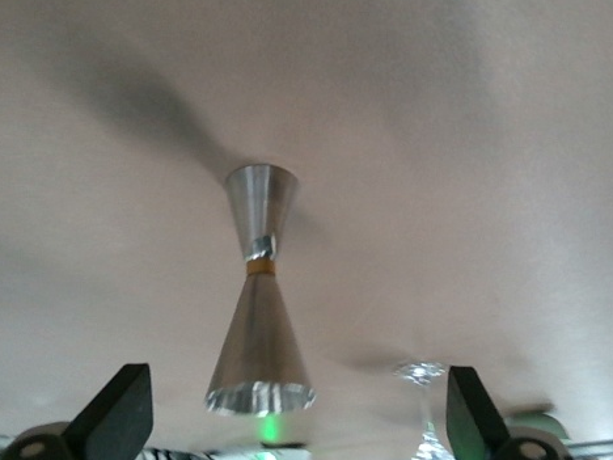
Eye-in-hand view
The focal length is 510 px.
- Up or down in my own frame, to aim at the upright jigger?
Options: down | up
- up
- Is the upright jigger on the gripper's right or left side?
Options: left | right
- left
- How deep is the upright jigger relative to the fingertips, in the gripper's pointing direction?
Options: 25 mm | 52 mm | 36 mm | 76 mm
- 76 mm
